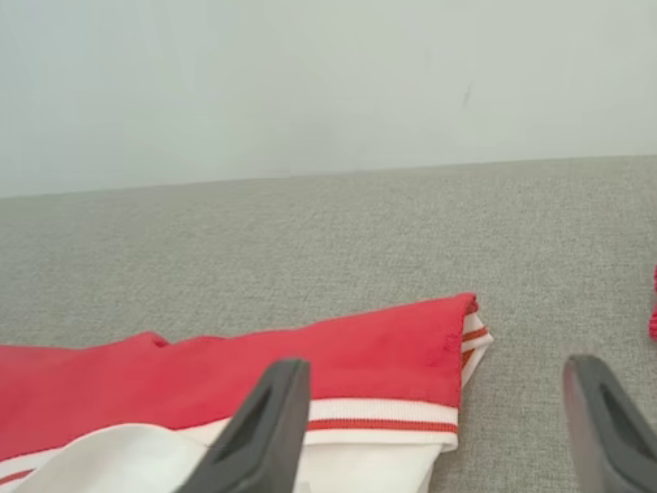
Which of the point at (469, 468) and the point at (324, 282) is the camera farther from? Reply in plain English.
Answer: The point at (324, 282) is further.
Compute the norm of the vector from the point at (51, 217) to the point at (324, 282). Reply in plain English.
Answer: Roughly 267mm.
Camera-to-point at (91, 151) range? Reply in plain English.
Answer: 739mm.
